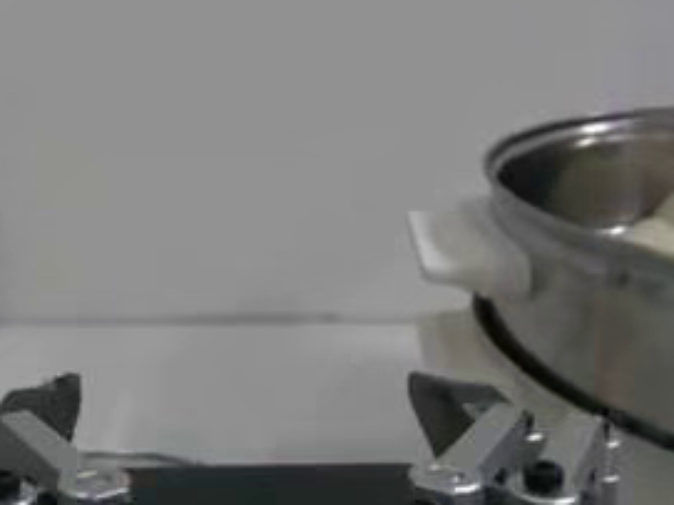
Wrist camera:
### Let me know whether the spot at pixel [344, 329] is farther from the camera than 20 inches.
yes

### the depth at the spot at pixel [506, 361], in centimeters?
I'd estimate 37.9 centimeters.

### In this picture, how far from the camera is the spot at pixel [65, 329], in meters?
I'd say 0.730 meters.

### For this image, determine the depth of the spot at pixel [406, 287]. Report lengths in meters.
0.753 meters from the camera.

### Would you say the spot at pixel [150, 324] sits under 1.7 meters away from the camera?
yes

